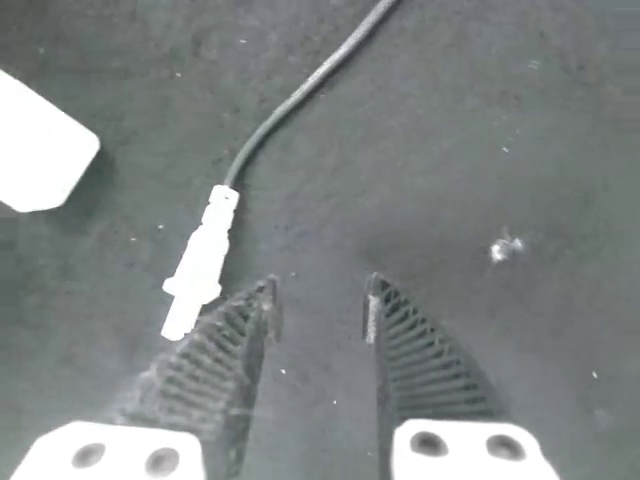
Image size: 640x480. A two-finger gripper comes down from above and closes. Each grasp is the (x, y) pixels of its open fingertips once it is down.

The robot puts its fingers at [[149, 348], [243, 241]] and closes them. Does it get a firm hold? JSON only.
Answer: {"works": false, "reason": "slips"}

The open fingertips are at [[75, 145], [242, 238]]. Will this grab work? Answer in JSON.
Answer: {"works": false, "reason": "slips"}

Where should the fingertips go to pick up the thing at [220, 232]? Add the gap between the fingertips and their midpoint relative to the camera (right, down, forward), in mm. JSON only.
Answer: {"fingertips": [[161, 207], [234, 325]], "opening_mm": 49, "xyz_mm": [-40, 12, 159]}

